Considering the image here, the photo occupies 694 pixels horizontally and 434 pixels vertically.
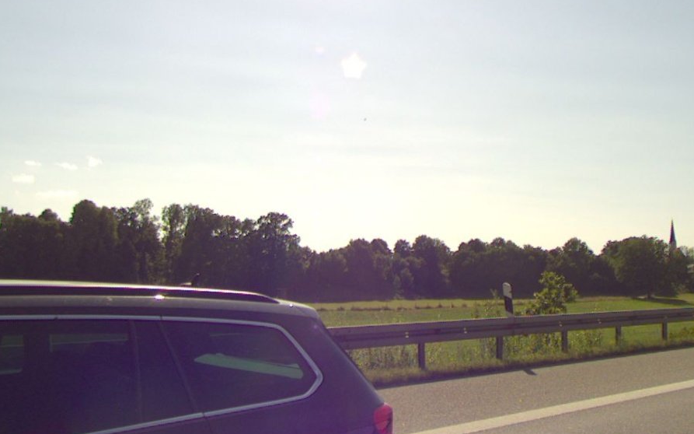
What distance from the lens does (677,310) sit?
658 inches

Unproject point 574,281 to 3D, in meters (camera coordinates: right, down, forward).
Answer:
(8.28, 2.29, 28.43)

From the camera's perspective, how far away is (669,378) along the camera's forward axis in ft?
35.1

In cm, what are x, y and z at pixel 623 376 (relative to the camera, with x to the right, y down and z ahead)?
(391, 217, 1098)

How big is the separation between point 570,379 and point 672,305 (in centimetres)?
717

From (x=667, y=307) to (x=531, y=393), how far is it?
8.45 metres

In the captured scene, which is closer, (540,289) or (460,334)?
(460,334)

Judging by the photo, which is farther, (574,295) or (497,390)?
(574,295)

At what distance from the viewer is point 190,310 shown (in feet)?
8.97

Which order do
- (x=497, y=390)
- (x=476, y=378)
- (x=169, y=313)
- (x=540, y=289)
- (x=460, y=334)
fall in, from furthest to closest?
(x=540, y=289) > (x=460, y=334) > (x=476, y=378) > (x=497, y=390) > (x=169, y=313)

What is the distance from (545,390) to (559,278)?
19.6m

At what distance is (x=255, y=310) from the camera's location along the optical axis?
2.96 meters

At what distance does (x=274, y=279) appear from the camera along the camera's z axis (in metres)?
3.76

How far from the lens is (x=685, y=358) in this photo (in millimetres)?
13146

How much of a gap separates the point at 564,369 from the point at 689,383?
5.55 feet

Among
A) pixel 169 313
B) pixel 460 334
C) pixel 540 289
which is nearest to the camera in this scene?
pixel 169 313

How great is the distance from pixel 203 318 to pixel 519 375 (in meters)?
8.61

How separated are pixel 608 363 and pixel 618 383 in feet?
7.07

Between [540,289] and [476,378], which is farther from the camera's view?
[540,289]

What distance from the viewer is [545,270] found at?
28465 mm

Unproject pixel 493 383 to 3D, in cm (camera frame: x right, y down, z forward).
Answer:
(190, 210, 1003)

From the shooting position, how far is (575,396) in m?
9.08

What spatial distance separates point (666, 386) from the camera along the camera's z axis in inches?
406
